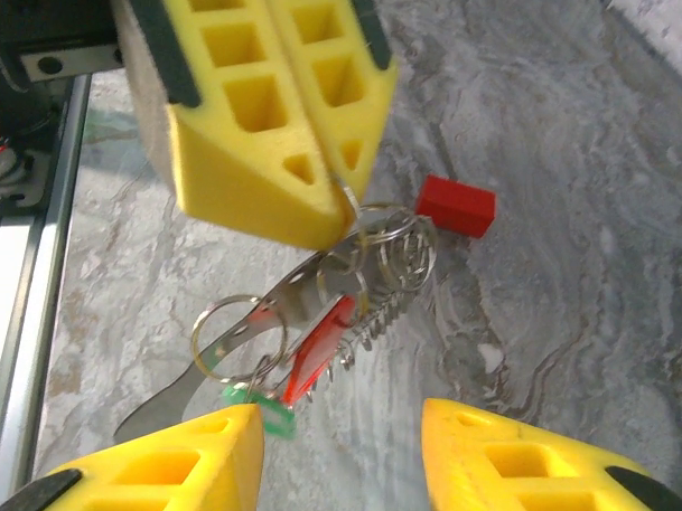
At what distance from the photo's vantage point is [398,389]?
0.959 feet

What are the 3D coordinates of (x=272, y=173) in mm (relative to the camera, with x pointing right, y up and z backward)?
(-13, 15, -82)

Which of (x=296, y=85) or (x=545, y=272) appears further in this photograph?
(x=545, y=272)

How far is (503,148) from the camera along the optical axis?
17.60 inches

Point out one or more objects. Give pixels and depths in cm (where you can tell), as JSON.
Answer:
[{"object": "keyring", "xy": [319, 349]}, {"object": "block", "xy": [455, 207], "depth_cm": 35.2}]

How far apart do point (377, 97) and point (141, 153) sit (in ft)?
1.097

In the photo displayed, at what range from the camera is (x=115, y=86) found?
41.3cm

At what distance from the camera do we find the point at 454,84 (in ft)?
1.631

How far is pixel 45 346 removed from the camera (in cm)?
27.5

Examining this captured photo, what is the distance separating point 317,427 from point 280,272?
0.377 ft

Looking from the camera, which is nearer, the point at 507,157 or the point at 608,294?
the point at 608,294

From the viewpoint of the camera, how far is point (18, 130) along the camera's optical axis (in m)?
0.342

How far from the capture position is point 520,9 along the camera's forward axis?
0.625 metres

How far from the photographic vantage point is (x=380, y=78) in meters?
0.095

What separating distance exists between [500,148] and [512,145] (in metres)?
0.016

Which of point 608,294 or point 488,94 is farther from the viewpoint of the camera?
point 488,94

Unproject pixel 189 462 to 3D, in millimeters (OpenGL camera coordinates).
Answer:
(-25, -34, -71)

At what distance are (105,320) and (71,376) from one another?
0.040 meters
